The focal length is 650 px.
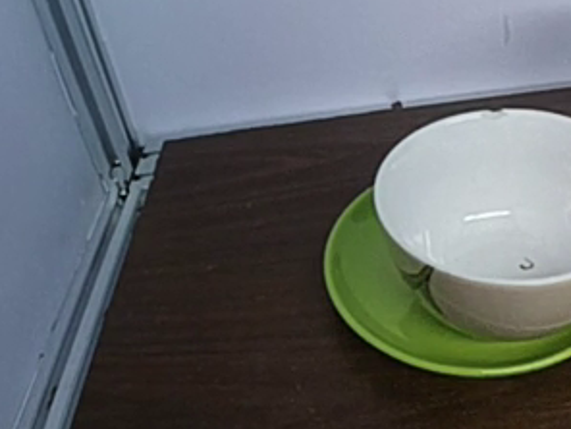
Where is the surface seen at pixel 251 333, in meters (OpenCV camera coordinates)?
(-0.016, 0.059, 0.317)

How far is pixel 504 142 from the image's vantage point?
301mm

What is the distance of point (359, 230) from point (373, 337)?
0.069 meters

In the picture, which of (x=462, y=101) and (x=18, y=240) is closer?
(x=18, y=240)

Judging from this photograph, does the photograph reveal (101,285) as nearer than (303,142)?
Yes

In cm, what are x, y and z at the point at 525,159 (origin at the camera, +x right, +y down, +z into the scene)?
(11.7, -2.5, 30.0)

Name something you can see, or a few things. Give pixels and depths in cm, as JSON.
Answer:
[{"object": "green saucer", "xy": [375, 294], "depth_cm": 30.2}]

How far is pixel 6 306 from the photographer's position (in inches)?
13.62

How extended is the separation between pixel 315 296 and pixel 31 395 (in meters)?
0.162

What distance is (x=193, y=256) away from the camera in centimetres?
37.4

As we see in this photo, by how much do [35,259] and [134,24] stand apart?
193 mm

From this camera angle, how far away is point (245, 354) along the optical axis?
1.008 feet

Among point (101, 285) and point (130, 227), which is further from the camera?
point (130, 227)

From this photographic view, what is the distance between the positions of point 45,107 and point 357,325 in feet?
0.897

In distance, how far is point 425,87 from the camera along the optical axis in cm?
48.5

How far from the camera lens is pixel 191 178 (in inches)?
17.18

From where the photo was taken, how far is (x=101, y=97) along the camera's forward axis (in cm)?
48.1

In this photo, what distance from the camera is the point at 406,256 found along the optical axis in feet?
0.797
